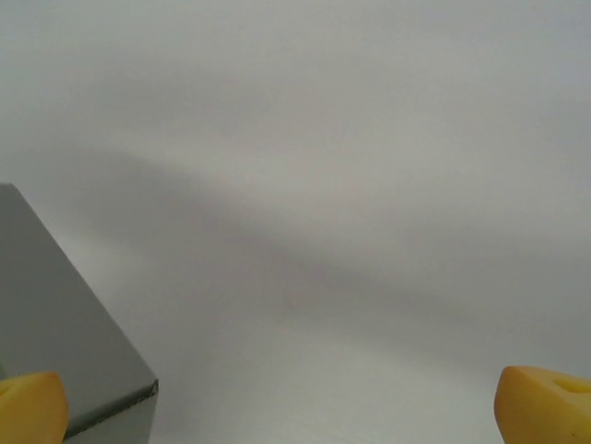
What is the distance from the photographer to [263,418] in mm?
261

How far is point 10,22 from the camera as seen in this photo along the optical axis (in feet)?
1.86

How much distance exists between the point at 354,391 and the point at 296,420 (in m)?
0.04

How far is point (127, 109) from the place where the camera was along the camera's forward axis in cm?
42.7

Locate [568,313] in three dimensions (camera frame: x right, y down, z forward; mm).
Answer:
(158, 53, 257)

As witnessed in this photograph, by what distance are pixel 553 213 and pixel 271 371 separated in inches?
8.21

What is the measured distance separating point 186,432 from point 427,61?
33.9cm

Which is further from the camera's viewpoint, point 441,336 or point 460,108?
point 460,108

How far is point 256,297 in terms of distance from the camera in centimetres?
30.1

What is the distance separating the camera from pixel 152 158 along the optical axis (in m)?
0.39

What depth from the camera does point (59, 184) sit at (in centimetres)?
39.7

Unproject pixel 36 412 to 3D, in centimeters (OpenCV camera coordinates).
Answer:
(-5.1, 3.7, 8.2)

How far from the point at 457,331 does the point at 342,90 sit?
8.64 inches

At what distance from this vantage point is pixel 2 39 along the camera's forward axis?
0.55 m

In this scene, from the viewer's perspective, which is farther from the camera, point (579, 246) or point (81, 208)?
point (81, 208)

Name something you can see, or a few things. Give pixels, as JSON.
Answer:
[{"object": "box", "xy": [38, 305]}]

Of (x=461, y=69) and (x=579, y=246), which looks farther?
(x=461, y=69)

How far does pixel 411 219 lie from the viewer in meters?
0.31
